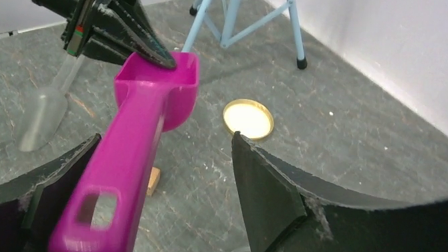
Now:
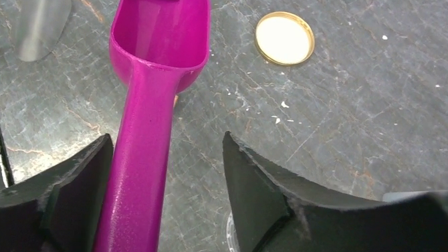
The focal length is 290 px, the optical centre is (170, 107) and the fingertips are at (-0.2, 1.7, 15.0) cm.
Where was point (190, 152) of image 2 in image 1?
[176, 222]
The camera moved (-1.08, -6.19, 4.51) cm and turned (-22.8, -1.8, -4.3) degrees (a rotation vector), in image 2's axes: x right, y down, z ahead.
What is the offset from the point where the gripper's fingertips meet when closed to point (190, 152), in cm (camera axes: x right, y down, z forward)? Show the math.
Match in image 1: (176, 222)
Lens distortion: small
With the camera's turn undone = (176, 222) rotated by (22.8, 1.8, 4.3) degrees = (181, 102)
Disparity in y = 102 − 152 = -50 px
Pixels from centre = 102 − 107 = -5 px
Depth = (focal length × move down − pixels from centre × move ahead) / disparity = (290 × (-6.19) − (-5) × 4.51) / (-50) = (-1795.1 − (-22.55)) / (-50) = -1772.55 / (-50) = 35.5 cm
Right of the camera = (x − centre x) × depth / focal length = (190 − 170) × 35.5 / 290 = 2.4 cm
Down from the camera = (y − centre y) × depth / focal length = (152 − 107) × 35.5 / 290 = 5.5 cm
From the fingertips = (right, down, depth) − fingertips = (2.4, 5.5, 35.5) − (-0.2, 1.7, 15.0) = (2.6, 3.8, 20.5) cm
If I closed now, would that point be between the fingertips? no
